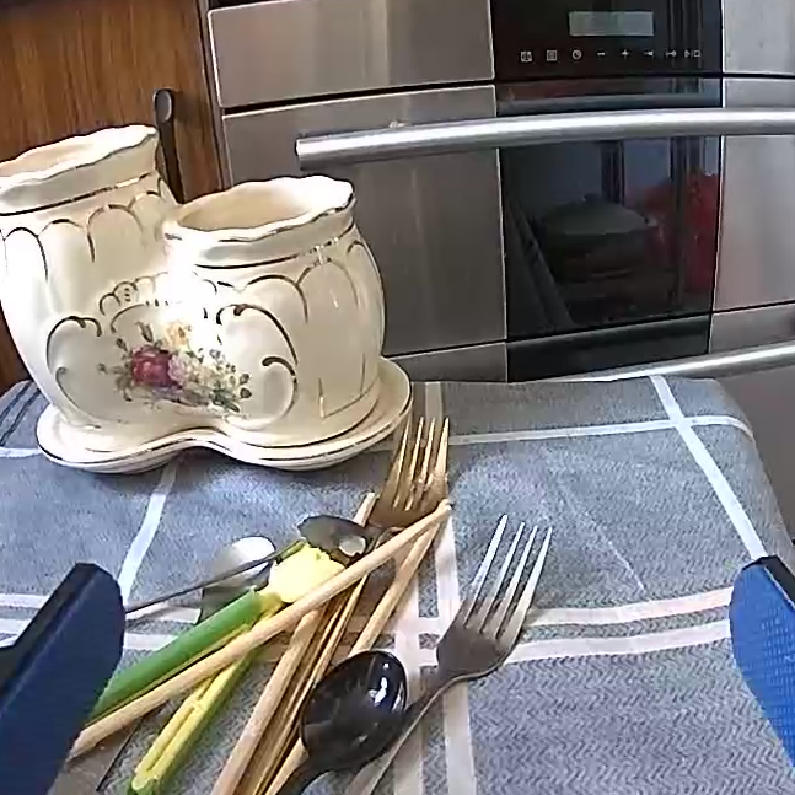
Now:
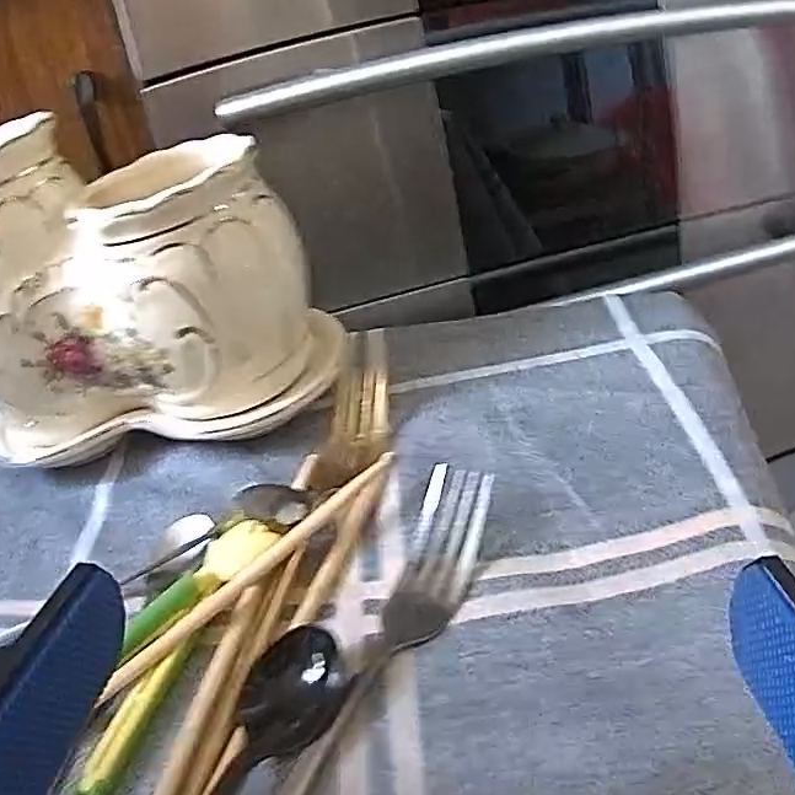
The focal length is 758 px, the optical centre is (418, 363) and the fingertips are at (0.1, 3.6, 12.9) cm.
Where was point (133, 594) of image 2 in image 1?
[185, 605]
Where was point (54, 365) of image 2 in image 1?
[131, 374]
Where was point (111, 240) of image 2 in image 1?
[210, 262]
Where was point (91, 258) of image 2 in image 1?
[186, 276]
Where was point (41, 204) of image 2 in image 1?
[138, 216]
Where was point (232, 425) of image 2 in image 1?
[296, 456]
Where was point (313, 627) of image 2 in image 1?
[379, 653]
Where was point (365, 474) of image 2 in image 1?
[429, 518]
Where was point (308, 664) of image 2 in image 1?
[374, 686]
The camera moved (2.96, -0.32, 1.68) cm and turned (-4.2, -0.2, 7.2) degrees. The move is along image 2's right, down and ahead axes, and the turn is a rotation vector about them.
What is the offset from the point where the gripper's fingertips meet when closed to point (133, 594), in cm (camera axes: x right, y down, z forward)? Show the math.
In image 1: (185, 605)
Lens distortion: too large to triangulate
Depth by eye ≈ 25.3 cm
Right of the camera ≈ -10.4 cm
Down from the camera ≈ 8.4 cm
From the fingertips = (right, down, depth) - fingertips = (-10.4, 8.4, 25.3) - (0.1, 3.6, 12.9) = (-10.5, 4.8, 12.4) cm
Between the fingers? no
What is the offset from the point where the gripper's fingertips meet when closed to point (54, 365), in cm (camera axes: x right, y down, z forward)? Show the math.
In image 1: (131, 374)
Lens distortion: too large to triangulate
Depth by eye ≈ 28.7 cm
Right of the camera ≈ -15.0 cm
Down from the camera ≈ 0.1 cm
From the fingertips = (right, down, depth) - fingertips = (-15.0, 0.1, 28.7) - (0.1, 3.6, 12.9) = (-15.1, -3.5, 15.8) cm
Between the fingers? no
